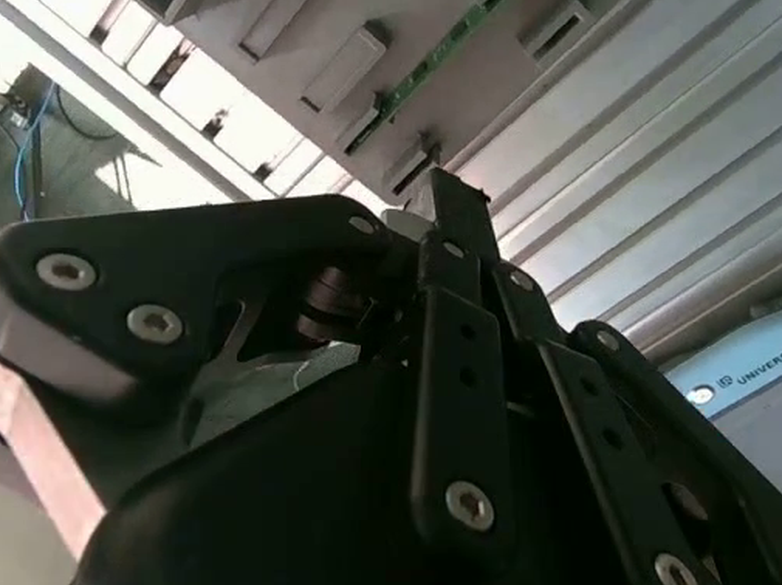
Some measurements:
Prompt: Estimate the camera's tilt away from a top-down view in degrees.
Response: Around 36°

